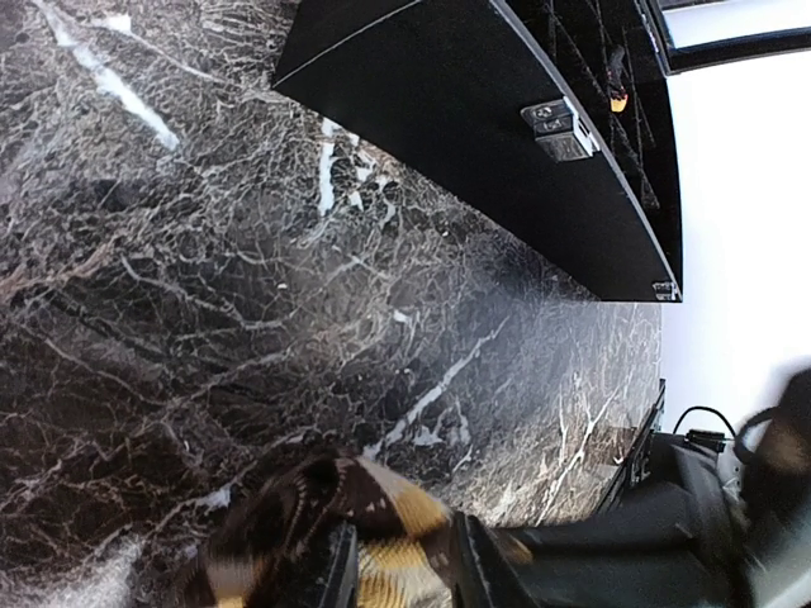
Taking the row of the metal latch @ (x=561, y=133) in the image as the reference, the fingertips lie below it.
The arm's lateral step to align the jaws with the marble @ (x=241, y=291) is 4.7 cm left.
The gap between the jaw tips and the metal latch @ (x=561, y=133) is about 11.6 cm.
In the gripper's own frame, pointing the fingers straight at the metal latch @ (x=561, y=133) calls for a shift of 4.6 cm right and 8.6 cm up.
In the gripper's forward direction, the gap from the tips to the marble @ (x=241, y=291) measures 4.9 cm.
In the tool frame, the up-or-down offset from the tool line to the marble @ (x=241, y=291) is 4.1 cm up.
